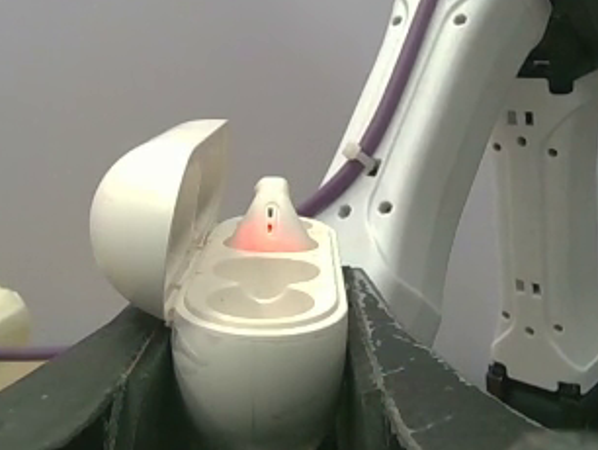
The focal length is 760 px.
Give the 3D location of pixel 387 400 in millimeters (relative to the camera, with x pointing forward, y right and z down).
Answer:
(82, 9, 18)

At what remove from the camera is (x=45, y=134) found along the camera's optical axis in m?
0.893

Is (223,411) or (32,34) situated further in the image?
(32,34)

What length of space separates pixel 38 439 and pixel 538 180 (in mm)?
398

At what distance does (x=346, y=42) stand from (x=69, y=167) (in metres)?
0.361

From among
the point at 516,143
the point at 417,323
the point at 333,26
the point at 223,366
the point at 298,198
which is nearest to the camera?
the point at 223,366

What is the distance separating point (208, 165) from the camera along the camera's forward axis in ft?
0.394

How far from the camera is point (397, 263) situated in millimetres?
304

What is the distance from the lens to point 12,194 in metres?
0.924

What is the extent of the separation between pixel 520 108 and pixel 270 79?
42.9 centimetres

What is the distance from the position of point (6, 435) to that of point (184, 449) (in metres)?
0.042

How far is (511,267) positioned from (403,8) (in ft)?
0.607

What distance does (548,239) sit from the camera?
1.444 ft

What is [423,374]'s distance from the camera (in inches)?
3.53

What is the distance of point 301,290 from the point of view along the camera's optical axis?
0.351ft

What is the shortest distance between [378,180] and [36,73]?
674mm

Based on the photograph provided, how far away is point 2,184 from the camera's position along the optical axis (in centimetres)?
92.4

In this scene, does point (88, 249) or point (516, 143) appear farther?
point (88, 249)

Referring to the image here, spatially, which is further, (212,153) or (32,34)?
(32,34)

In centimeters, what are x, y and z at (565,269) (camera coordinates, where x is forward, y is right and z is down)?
(44.1, 15.5, 2.5)

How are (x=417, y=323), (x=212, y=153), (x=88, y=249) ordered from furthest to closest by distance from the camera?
(x=88, y=249) > (x=417, y=323) > (x=212, y=153)

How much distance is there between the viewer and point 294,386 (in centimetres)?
9.9

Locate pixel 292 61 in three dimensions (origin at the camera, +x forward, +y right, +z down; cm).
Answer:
(80.0, -0.7, -17.4)
